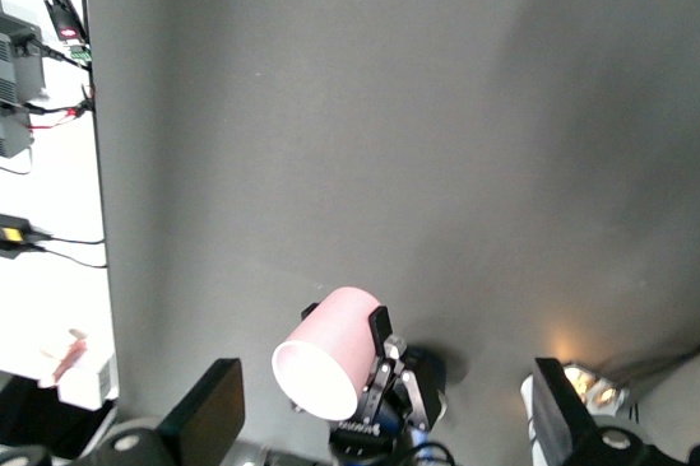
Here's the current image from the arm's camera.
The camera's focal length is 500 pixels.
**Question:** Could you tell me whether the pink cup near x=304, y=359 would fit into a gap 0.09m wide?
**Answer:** yes

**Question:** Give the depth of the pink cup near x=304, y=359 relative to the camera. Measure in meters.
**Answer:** 0.408

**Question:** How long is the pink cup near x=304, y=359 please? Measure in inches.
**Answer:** 4.2

